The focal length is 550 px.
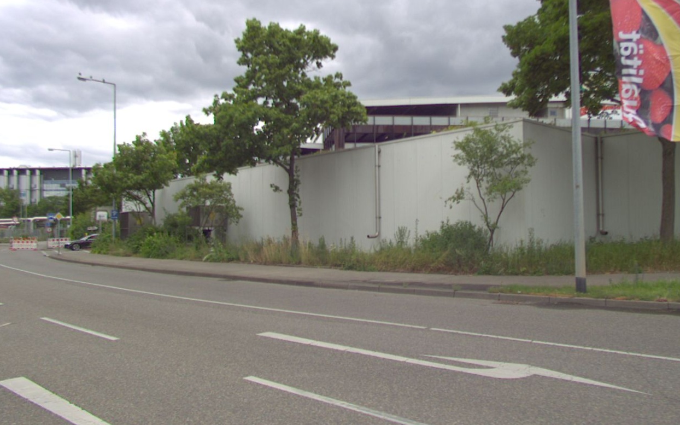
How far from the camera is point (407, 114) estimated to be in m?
79.5

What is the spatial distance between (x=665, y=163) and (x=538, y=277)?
7484mm

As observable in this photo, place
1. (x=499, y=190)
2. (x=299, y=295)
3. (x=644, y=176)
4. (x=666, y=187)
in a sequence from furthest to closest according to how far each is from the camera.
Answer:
(x=644, y=176)
(x=666, y=187)
(x=499, y=190)
(x=299, y=295)

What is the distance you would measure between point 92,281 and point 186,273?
308 centimetres

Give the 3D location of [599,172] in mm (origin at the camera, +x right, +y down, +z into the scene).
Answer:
(9343, -1397, 19418)

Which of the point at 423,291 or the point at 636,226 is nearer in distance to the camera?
the point at 423,291

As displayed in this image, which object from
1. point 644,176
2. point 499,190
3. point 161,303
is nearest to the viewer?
point 161,303

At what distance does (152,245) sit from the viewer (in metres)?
29.4

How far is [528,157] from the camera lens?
53.4 feet

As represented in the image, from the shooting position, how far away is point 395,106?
70.0 m

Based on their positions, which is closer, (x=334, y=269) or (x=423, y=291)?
(x=423, y=291)

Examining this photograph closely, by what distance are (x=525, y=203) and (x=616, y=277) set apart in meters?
3.76

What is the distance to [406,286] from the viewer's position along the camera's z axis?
41.6 feet

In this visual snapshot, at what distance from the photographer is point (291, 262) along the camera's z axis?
2027 centimetres

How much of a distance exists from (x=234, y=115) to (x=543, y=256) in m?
11.3

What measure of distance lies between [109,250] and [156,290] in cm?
2518

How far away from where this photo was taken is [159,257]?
93.1ft

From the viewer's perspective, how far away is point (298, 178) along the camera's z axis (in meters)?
22.6

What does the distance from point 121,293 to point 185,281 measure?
361 centimetres

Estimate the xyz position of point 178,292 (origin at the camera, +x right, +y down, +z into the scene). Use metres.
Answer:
(-4.14, 1.99, 14.10)

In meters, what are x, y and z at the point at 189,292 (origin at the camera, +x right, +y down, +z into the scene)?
(-3.72, 1.94, 13.61)

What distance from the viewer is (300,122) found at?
21.8m

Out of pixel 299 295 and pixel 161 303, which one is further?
pixel 299 295
